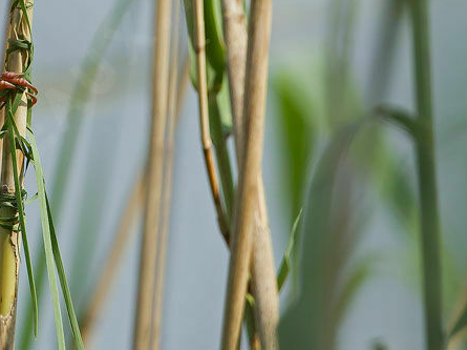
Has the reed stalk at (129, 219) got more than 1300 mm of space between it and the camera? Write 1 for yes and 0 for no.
0
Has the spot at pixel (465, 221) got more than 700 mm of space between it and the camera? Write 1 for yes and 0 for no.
0
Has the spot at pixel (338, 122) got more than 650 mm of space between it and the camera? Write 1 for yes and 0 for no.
0
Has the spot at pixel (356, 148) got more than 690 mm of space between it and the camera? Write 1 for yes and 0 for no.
0
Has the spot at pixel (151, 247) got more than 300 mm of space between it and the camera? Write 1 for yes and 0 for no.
1
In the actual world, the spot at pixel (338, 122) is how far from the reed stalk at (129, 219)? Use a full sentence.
In the real scene, the spot at pixel (338, 122) and the reed stalk at (129, 219) are separated by 27.0 cm, point to point.
